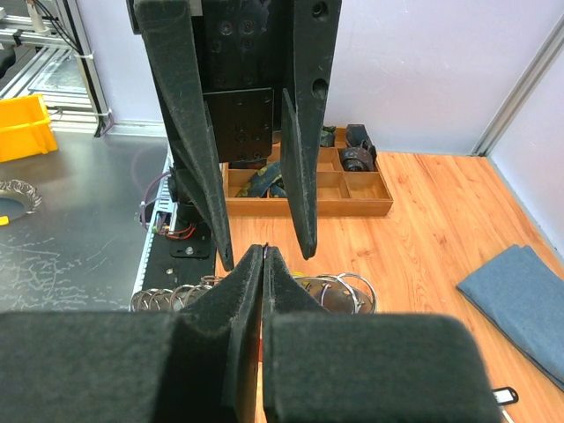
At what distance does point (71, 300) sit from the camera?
0.541 meters

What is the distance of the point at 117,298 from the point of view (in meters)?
0.553

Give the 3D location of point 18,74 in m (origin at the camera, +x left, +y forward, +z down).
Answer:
(0.743, 0.968, -0.385)

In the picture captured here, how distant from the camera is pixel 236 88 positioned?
0.177 metres

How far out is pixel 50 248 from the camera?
1.968 feet

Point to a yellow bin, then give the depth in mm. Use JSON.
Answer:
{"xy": [22, 128], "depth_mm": 698}

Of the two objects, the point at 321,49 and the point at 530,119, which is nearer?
the point at 321,49

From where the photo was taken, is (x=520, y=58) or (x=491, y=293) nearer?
(x=491, y=293)

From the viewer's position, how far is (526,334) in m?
0.566

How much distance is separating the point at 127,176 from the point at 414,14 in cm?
70.2

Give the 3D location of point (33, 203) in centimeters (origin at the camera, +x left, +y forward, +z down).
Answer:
(47.7, 65.9, -1.2)

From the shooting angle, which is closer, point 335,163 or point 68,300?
point 68,300

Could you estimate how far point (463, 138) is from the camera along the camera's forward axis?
957 millimetres

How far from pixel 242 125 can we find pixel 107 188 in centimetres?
61.7

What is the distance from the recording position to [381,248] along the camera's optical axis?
68.4 cm

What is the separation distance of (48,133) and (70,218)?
227 millimetres

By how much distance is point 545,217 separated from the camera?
781 millimetres

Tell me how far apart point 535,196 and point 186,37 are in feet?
3.067
